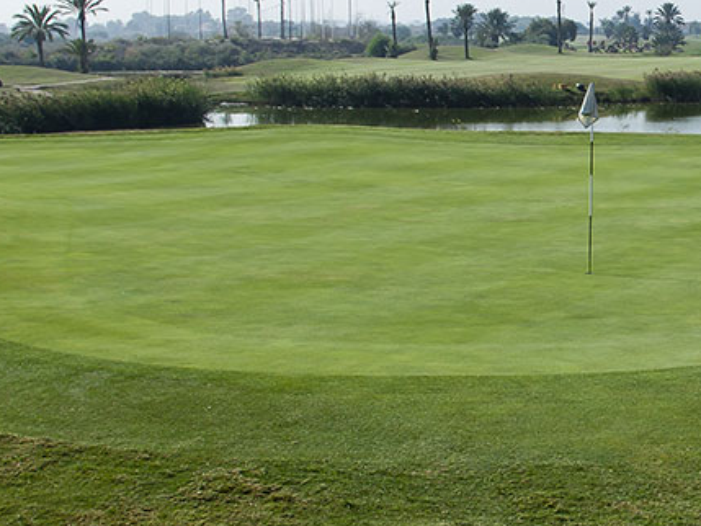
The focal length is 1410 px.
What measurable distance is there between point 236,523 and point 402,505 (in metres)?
1.03

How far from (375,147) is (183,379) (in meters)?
19.4

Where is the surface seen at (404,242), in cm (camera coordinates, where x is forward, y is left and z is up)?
(1874, -73, 27)

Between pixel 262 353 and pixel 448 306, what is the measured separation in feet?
8.75

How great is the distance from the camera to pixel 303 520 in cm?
907

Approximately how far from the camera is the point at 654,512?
8846 millimetres

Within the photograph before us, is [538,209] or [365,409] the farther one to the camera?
[538,209]

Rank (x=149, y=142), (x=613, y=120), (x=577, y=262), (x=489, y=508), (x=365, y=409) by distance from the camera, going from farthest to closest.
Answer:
(x=613, y=120) > (x=149, y=142) > (x=577, y=262) > (x=365, y=409) > (x=489, y=508)

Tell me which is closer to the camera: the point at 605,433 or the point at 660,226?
the point at 605,433

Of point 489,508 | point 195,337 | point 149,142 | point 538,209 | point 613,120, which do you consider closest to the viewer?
point 489,508

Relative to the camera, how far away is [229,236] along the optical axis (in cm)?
1962

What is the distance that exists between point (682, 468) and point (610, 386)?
1773 millimetres

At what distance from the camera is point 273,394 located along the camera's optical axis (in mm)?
11460

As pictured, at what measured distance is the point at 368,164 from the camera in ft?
92.2

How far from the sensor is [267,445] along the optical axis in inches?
407

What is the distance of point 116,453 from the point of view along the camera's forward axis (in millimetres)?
10403

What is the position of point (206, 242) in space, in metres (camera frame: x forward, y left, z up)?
(19.12, 1.79, 0.26)

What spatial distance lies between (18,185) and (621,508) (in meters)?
19.1

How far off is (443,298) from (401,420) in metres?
4.53

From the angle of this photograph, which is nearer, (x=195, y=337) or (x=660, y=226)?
(x=195, y=337)

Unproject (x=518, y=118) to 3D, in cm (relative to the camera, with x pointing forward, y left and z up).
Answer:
(7449, -885, 764)

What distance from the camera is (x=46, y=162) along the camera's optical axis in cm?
3000

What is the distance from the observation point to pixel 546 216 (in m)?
20.8
